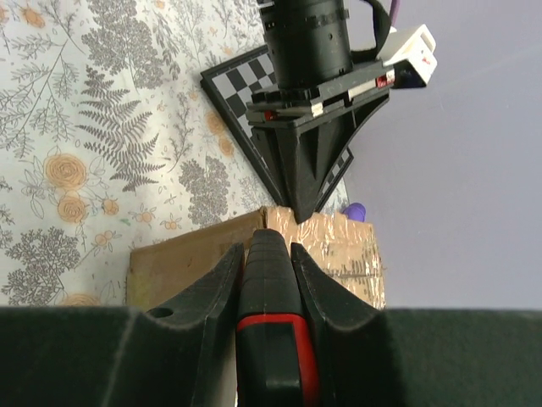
what depth is point (x=161, y=117) at
45.2 centimetres
Tell which is farther away: point (x=180, y=54) or point (x=349, y=307).
point (x=180, y=54)
How far does the camera sit from point (x=380, y=192)?
76.8 centimetres
Is the gap between the camera and point (x=384, y=131) smaller than 200 centimetres? True or false?
true
Can you estimate how far point (x=116, y=268) is from point (x=384, y=131)?
62.8 centimetres
How far into the scene is point (x=116, y=268), counting from the camera?
36.3 centimetres
Check whether the distance from the camera to point (x=67, y=367) is below 5 centimetres. True or false?
true
Give the 3D distance separating point (x=380, y=192) and point (x=67, y=367).
78.7 centimetres
